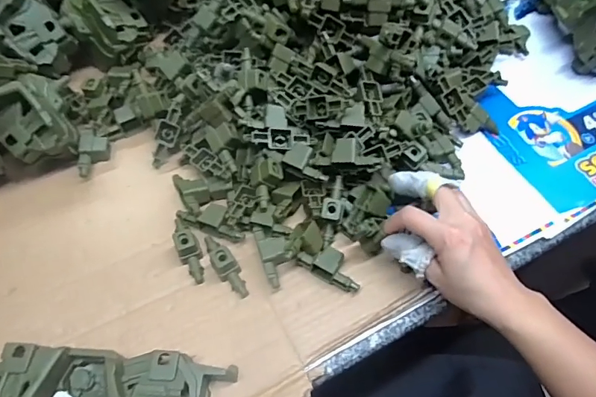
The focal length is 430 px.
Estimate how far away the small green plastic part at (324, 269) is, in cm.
38.5
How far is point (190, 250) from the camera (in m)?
0.380
